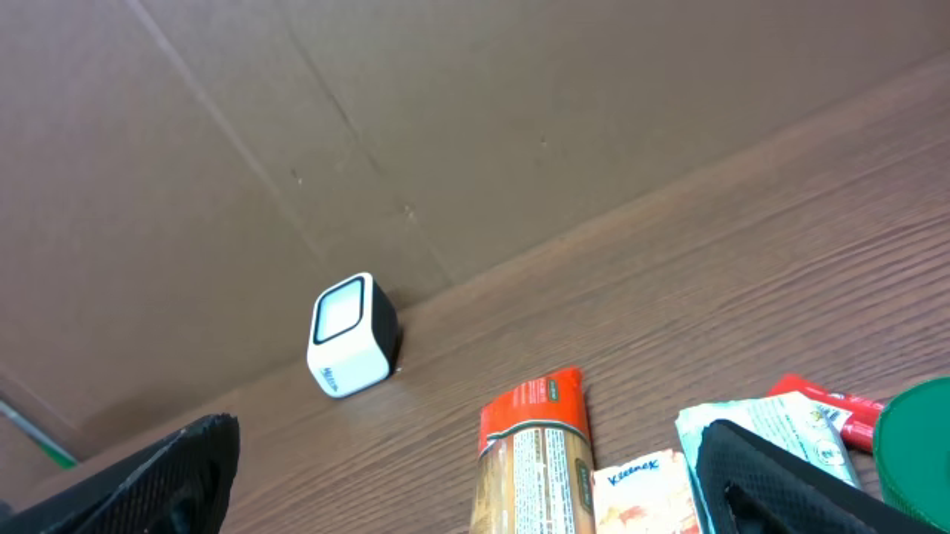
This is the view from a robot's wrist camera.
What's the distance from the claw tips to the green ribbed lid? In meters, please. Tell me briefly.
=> The separation between the fingertips and the green ribbed lid measures 0.153 m.
